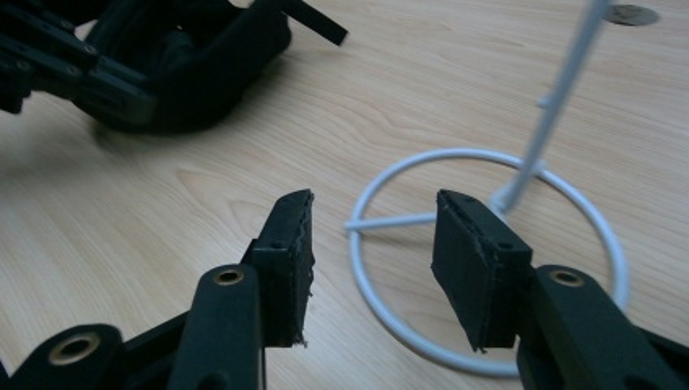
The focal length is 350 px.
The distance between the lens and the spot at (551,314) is 60 mm.
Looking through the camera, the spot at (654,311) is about 155 mm away.
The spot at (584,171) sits 212 mm from the camera.
